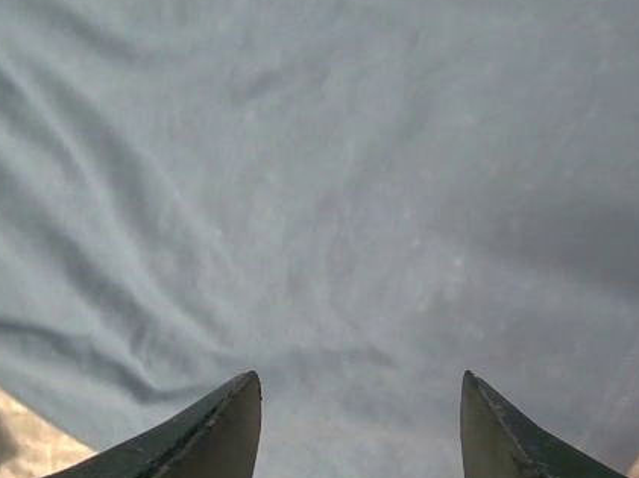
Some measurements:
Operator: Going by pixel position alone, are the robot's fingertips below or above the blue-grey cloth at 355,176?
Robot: Below.
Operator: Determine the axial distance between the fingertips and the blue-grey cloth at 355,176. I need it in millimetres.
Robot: Approx. 86 millimetres.
